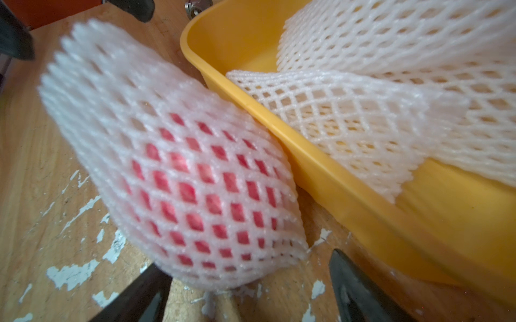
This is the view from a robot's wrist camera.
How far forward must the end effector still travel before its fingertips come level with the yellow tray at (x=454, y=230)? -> 1.5 cm.
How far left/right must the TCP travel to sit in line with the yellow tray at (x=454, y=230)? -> 11.8 cm to the right.
